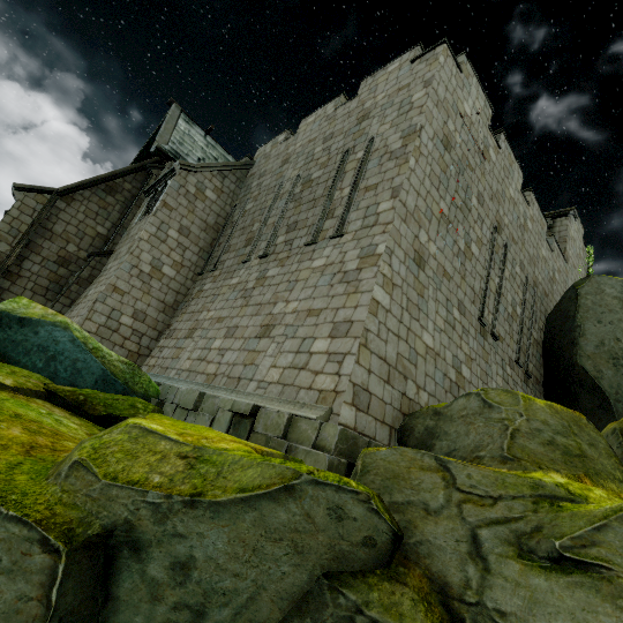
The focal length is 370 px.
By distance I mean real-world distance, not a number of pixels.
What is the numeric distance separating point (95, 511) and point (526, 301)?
15.1 metres

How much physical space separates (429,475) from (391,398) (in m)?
2.87

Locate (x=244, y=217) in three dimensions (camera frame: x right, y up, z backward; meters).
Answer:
(-2.72, 3.79, -14.69)

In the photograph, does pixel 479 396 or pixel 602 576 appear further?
pixel 479 396

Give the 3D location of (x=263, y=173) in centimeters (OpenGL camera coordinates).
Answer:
(-206, 589, -1561)

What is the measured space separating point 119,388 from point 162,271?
22.0ft

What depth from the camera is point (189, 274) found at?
1481 cm

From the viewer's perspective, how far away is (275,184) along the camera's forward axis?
14.1 m

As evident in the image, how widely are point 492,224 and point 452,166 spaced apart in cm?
285

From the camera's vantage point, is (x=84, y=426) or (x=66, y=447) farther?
(x=84, y=426)

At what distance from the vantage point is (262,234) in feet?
41.5

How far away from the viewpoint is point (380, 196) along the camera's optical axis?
904 centimetres

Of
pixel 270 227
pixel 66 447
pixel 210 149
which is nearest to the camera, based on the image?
pixel 66 447

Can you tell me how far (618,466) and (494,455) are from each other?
1377 mm

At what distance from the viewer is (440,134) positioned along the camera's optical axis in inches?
394

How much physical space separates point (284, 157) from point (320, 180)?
4055 mm

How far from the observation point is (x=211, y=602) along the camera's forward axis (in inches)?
110

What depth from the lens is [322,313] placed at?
7647 mm

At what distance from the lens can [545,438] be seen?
4.24m

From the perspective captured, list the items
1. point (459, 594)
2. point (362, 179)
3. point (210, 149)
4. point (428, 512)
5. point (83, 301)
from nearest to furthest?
point (459, 594)
point (428, 512)
point (362, 179)
point (83, 301)
point (210, 149)

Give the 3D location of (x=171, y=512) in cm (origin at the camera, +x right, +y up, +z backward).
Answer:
(-109, -156, -286)

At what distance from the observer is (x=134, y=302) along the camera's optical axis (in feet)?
43.0
